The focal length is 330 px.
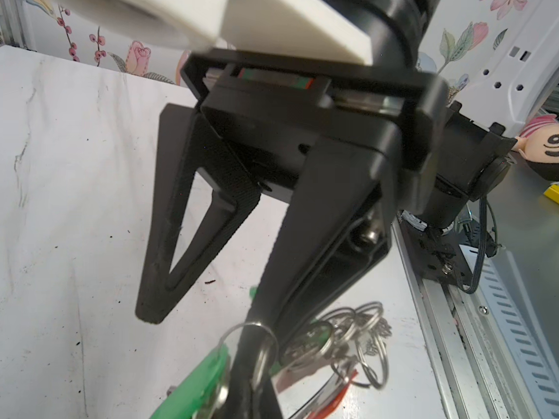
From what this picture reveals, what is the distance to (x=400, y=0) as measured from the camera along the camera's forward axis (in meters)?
0.131

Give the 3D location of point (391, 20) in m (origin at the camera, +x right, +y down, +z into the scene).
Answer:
(0.042, -0.067, 0.129)

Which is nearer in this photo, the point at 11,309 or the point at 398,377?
the point at 11,309

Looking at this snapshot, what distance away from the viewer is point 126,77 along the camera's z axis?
1.946 ft

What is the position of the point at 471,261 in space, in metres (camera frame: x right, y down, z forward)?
(0.242, 0.061, 0.449)

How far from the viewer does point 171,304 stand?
137 mm

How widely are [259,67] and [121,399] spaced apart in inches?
9.55

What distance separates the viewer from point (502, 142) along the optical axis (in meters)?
0.365

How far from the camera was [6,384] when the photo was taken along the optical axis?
22.6 centimetres

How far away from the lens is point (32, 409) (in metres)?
0.220

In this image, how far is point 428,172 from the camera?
0.376ft

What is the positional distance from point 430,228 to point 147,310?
0.407 metres

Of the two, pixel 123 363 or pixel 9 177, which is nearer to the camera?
pixel 123 363

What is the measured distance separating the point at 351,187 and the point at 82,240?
1.060ft

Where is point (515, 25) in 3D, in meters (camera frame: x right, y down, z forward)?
(0.229, -0.168, 0.342)

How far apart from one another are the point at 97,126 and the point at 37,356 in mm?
326

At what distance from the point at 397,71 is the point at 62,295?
1.019 feet

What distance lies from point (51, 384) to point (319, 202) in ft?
0.844

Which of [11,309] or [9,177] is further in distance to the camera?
[9,177]

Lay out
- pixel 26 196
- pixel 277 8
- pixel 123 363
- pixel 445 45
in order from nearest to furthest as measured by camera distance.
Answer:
pixel 277 8 < pixel 123 363 < pixel 26 196 < pixel 445 45

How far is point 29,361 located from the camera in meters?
0.239

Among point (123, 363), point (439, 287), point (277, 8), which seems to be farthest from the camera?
point (439, 287)

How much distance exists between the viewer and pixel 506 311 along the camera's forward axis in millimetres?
403
